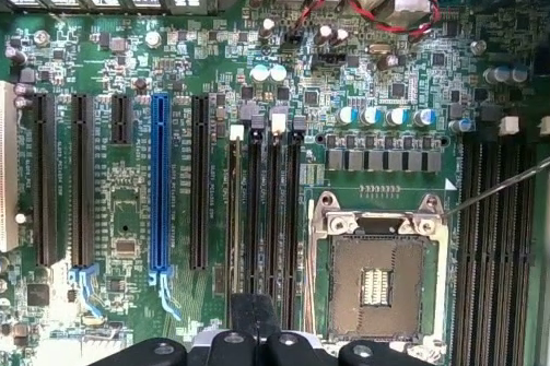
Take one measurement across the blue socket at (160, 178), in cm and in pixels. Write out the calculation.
Physical size ≈ 9.2 cm
Endpoints: (159, 273), (161, 93)
Size in pixels = sqrt((161 - 159)^2 + (273 - 93)^2) = 180 px
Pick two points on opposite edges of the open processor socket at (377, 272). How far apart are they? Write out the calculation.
Physical size ≈ 6.3 cm
Endpoints: (330, 271), (446, 274)
Size in pixels = sqrt((446 - 330)^2 + (274 - 271)^2) = 116 px
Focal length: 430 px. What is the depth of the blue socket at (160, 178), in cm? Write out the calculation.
Depth = focal length * physical size / size in pixels = 430 * 9.2 / 180 = 22.0 cm
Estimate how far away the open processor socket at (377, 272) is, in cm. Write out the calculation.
Depth = focal length * physical size / size in pixels = 430 * 6.3 / 116 = 23.4 cm
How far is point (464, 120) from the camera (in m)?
0.219
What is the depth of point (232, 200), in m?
0.225
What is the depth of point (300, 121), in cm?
20.8
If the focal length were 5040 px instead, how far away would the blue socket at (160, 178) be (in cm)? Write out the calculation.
Depth = focal length * physical size / size in pixels = 5040 * 9.2 / 180 = 257.6 cm
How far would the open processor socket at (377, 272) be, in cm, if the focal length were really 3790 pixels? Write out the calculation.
Depth = focal length * physical size / size in pixels = 3790 * 6.3 / 116 = 205.8 cm
